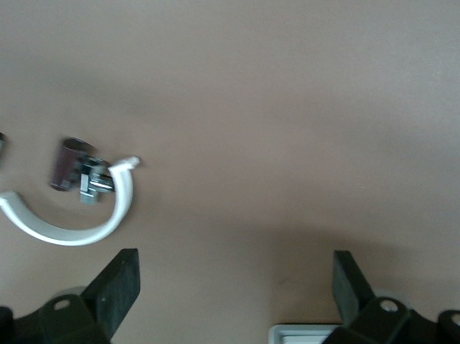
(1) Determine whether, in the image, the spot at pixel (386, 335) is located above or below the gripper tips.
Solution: Below
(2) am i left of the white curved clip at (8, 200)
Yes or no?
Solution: No
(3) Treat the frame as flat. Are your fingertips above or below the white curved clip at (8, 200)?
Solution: Below
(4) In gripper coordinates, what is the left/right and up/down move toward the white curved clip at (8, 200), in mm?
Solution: 304mm to the left / 30mm down
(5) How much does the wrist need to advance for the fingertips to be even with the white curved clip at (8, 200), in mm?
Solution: 245mm
